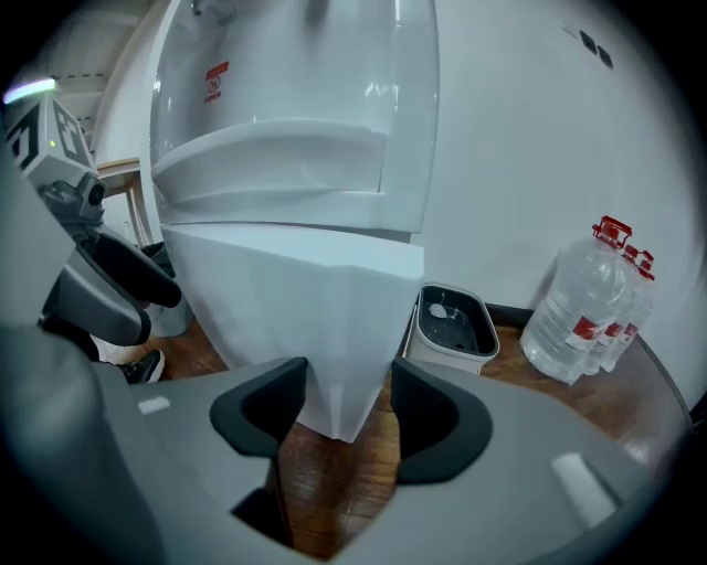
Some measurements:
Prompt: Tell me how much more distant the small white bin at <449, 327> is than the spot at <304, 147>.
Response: 0.297 metres

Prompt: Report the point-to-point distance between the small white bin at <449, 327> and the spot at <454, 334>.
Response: 0.024 metres

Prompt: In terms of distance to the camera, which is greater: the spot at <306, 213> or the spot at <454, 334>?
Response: The spot at <454, 334>

